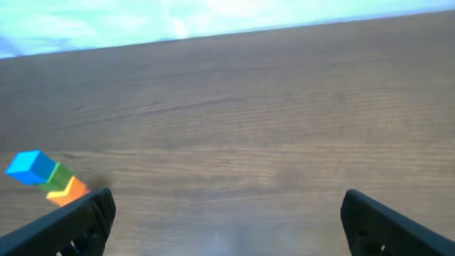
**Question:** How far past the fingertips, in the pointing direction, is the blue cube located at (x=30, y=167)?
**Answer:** About 132 millimeters along the axis.

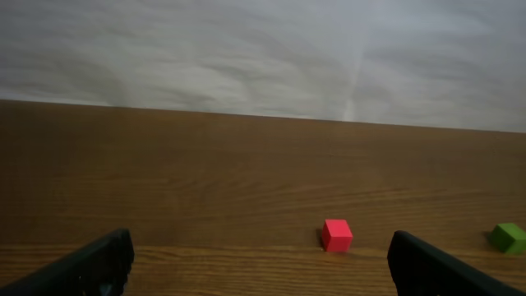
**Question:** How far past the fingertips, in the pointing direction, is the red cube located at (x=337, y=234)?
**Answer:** About 161 millimeters along the axis.

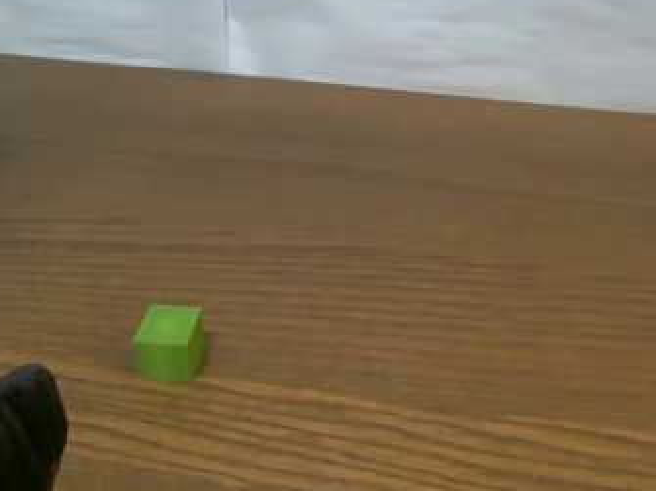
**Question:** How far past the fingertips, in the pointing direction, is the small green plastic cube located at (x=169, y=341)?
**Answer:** About 146 millimeters along the axis.

